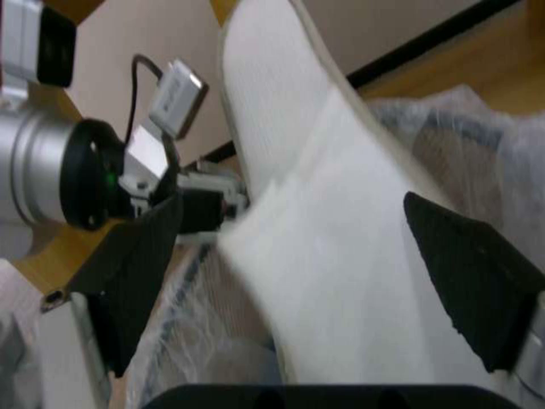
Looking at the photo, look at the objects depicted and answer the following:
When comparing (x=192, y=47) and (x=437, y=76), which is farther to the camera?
(x=192, y=47)

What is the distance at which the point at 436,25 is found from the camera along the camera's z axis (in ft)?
3.19

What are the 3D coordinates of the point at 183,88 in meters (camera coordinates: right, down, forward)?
(-0.063, -0.060, 0.189)

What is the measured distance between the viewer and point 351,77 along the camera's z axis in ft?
3.53

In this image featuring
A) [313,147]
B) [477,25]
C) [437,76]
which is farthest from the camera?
[477,25]

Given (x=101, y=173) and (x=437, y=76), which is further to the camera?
(x=437, y=76)

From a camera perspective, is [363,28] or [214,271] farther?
[363,28]

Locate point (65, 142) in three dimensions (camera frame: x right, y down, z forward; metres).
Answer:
(-0.138, -0.031, 0.180)

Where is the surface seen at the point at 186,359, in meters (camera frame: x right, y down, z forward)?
(-0.060, 0.079, 0.188)

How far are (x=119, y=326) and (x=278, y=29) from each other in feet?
0.58

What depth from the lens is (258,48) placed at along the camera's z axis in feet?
0.65

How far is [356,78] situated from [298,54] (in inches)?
38.86

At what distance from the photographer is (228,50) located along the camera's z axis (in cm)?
21.3

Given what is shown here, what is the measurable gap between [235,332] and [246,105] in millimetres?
128

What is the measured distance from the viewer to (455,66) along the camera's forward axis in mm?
661

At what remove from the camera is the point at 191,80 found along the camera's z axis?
189mm

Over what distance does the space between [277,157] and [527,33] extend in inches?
29.55

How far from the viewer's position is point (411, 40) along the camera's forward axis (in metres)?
1.00

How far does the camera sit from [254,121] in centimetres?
19.4

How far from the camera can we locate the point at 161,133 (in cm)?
19.1

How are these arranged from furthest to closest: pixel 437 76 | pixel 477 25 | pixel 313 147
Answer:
1. pixel 477 25
2. pixel 437 76
3. pixel 313 147

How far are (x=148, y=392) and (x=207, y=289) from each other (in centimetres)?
6.2

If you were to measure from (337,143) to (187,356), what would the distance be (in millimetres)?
146
